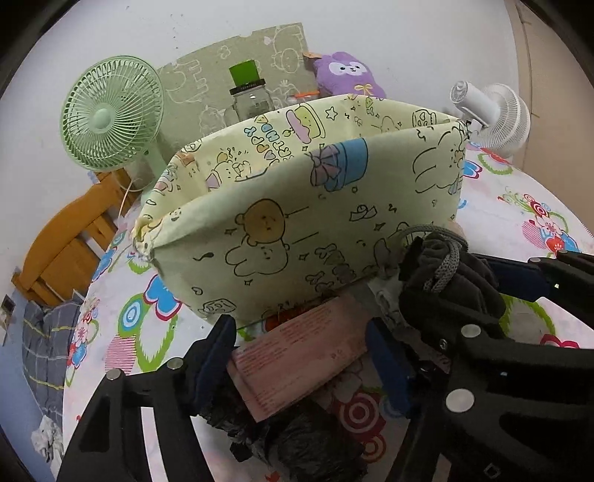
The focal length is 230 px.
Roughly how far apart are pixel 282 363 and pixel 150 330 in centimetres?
14.6

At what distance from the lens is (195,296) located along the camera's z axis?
0.108 metres

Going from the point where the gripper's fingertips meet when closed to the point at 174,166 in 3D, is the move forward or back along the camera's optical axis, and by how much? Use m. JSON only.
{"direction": "forward", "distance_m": 0.025}

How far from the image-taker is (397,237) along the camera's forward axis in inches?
5.17

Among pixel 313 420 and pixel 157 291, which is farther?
pixel 157 291

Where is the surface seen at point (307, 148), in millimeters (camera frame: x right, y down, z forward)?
(8, -115, 218)

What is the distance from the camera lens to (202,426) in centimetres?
10.8

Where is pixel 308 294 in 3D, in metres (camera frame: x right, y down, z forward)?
(0.006, 0.022, 0.143)

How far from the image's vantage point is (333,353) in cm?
11.1

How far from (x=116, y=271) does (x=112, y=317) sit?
0.092 meters

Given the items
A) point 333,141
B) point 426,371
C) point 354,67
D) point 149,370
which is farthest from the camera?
point 354,67

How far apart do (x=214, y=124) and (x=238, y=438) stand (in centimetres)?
60.1

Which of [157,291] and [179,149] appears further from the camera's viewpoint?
[179,149]

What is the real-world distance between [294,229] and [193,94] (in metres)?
0.544

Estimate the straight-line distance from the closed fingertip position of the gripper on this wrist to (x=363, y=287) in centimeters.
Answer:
5.1

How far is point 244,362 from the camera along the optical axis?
101mm

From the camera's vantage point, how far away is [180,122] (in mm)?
436

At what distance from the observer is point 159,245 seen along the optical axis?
8.0cm

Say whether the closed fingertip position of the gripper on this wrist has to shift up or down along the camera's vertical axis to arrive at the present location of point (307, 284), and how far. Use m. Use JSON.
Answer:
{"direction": "up", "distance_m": 0.020}

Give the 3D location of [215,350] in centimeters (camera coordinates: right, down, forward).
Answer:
(-3.4, 3.7, 8.3)

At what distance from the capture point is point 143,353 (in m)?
0.155

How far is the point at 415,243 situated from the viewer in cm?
10.2

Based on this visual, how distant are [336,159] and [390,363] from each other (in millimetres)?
83

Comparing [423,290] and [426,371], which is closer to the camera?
[426,371]

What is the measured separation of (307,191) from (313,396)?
0.352 ft

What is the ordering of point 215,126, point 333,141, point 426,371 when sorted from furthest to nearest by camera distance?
point 215,126 → point 333,141 → point 426,371

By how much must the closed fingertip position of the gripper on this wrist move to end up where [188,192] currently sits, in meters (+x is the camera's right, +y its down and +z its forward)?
(-0.089, -0.089, 0.033)
